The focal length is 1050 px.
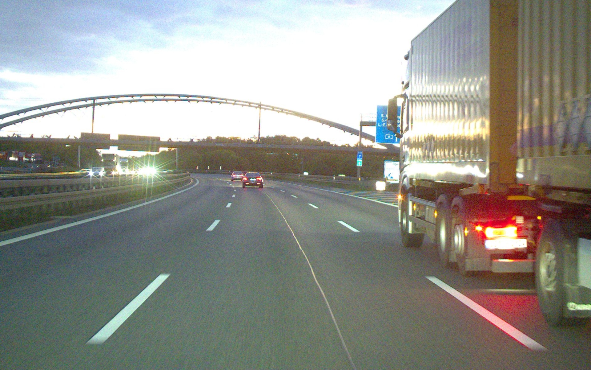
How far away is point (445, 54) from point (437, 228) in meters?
3.61

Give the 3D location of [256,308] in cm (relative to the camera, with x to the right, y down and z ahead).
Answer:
(-41, 139, 1167)

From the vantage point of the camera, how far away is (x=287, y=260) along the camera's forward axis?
1785 centimetres

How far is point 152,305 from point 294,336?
2.76 metres

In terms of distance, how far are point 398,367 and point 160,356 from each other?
1.93 metres

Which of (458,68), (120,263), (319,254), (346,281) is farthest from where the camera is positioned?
(319,254)

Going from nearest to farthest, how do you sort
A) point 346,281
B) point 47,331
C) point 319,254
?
1. point 47,331
2. point 346,281
3. point 319,254

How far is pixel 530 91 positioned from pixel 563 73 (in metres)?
1.91

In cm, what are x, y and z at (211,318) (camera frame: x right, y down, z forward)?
(-85, 141, 1096)

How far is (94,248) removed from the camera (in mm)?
20026

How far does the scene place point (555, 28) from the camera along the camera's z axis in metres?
10.0

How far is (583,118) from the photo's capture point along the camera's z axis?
9.20 metres

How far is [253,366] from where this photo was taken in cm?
830

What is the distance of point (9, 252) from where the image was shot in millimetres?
18848

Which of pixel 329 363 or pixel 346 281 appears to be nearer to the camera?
pixel 329 363

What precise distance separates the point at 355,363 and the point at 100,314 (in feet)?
12.2

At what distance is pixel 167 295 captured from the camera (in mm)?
12680

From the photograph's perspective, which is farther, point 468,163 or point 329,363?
point 468,163

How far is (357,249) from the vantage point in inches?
798

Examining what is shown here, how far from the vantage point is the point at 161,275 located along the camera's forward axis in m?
15.1

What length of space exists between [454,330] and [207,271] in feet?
21.4

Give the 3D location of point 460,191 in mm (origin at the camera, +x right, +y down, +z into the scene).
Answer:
(2873, 172, 18151)

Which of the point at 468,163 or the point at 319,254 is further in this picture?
the point at 319,254
